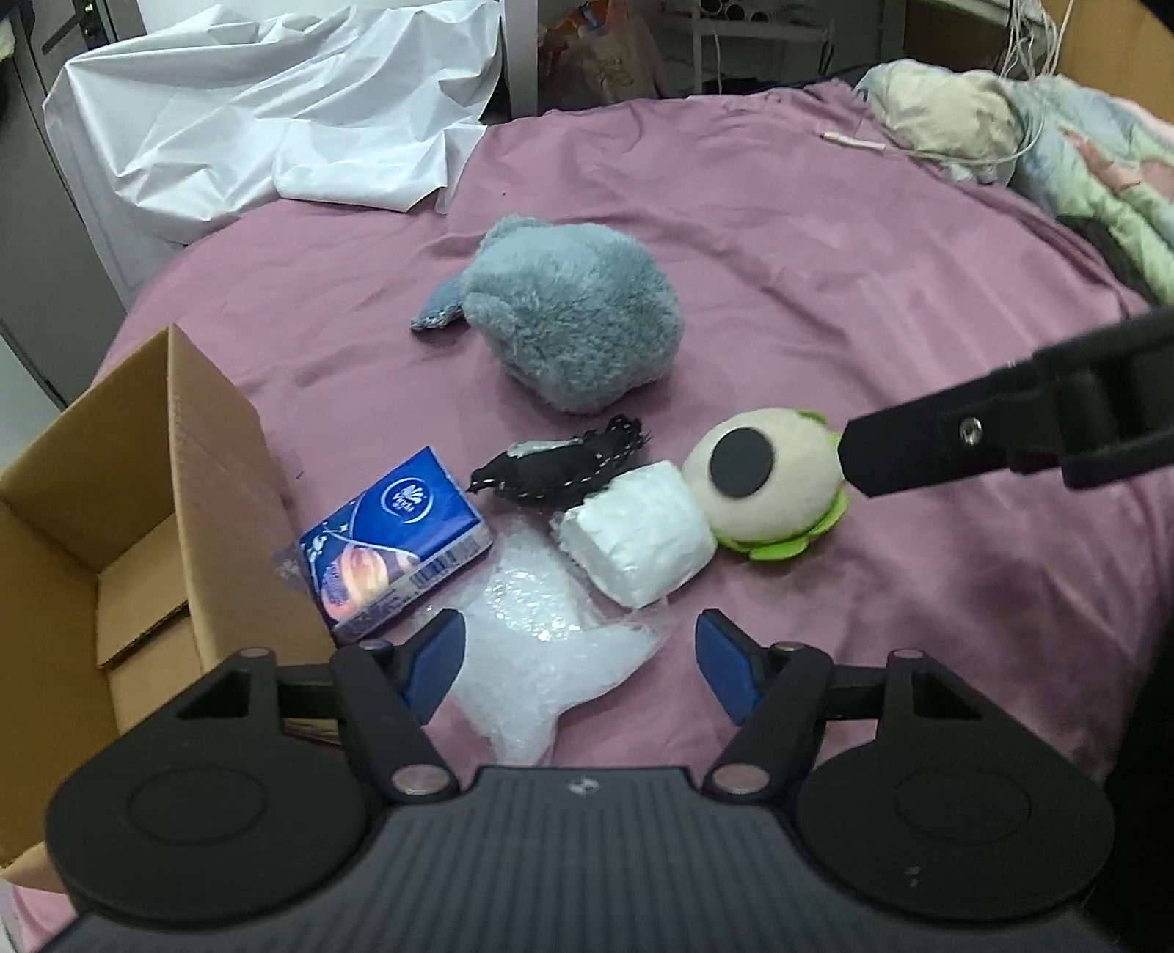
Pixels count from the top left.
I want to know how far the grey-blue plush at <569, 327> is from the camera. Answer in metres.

Maybe 0.189m.

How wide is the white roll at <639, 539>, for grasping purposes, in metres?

0.044m or so.

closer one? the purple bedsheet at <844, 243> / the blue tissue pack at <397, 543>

It looks like the blue tissue pack is nearer.

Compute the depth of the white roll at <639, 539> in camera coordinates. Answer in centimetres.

Looks like 16.8cm.

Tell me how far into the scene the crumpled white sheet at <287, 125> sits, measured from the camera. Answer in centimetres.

The camera is 49.6cm from the crumpled white sheet at <287, 125>.

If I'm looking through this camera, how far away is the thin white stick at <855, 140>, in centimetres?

That's 41.6cm.

